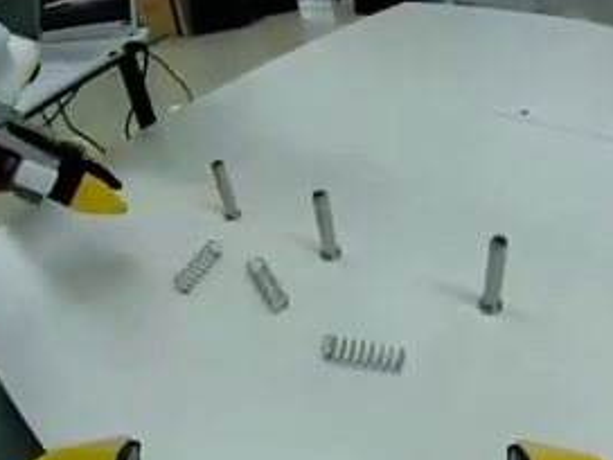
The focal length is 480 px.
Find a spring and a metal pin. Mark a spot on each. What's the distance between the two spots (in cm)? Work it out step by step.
Spring: pixel (343, 350), depth ≈ 29.9 cm
Metal pin: pixel (499, 242), depth ≈ 27.9 cm
Offset across the image ≈ 11.7 cm
Depth offset = 29.9 − 27.9 = 2.0 cm
Distance = √(offset across the image² + depth offset²) = √(11.7² + 2.0²) = 11.9 cm
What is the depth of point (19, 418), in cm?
30.0
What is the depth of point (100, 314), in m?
0.367
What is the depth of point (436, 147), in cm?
49.3
